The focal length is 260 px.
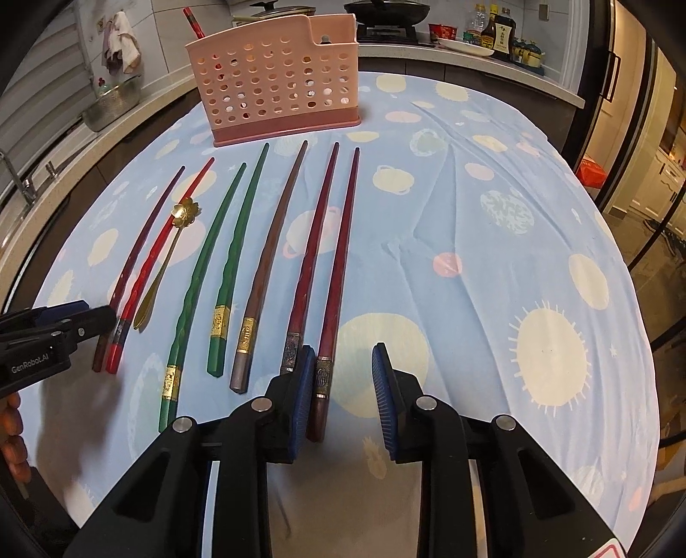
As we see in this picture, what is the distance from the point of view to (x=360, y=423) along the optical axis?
10.9cm

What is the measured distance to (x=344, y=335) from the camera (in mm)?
133

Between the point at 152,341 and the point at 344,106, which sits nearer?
the point at 152,341

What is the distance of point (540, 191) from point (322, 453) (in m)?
0.28

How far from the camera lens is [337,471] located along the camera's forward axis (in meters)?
0.10

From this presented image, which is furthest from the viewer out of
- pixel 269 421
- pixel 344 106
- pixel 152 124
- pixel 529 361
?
pixel 152 124

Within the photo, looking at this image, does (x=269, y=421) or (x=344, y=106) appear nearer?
(x=269, y=421)

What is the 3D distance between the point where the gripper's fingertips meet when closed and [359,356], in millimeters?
8

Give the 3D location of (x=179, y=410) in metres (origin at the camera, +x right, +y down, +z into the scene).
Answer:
(-0.088, 0.065, 0.111)

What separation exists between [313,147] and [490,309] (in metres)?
0.22

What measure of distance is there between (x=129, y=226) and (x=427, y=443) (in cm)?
29.8

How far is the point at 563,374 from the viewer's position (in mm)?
108

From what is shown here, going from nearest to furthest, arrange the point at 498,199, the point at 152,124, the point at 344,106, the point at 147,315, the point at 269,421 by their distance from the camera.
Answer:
the point at 269,421, the point at 147,315, the point at 498,199, the point at 344,106, the point at 152,124

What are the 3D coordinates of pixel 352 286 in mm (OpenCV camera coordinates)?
(4, -1, 148)

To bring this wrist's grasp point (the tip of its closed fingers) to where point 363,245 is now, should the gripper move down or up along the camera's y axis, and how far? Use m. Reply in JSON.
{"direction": "up", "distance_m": 0.063}

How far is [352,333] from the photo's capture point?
13.3 centimetres

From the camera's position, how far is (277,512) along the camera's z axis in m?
0.09

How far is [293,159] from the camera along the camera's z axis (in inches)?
8.99

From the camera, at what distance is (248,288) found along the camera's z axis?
5.94 inches

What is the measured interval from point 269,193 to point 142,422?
0.19 meters

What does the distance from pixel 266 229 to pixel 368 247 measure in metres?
0.07

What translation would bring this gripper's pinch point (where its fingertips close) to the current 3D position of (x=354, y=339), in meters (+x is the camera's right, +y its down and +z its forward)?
(0.004, -0.011, 0.002)

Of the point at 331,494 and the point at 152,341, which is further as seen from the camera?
the point at 152,341

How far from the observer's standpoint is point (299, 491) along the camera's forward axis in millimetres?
91

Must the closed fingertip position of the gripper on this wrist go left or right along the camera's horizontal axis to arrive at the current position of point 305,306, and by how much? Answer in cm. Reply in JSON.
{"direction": "left", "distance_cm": 2.2}

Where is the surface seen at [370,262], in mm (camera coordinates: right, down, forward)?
(15, -15, 157)

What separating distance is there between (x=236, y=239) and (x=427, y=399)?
15.5cm
